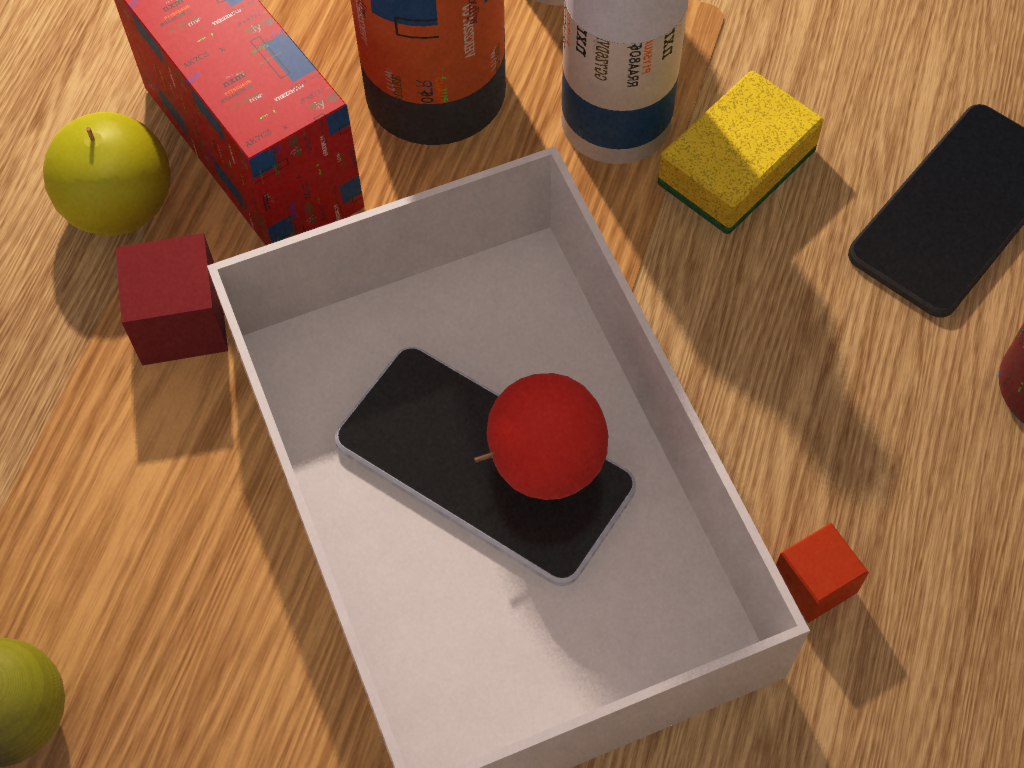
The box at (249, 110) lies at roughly 81.6 centimeters from the camera.
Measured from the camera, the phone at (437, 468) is 81.3 centimeters away.
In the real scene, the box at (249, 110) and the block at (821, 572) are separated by 38.7 centimeters, point to point.
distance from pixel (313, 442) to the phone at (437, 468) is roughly 7.2 centimeters
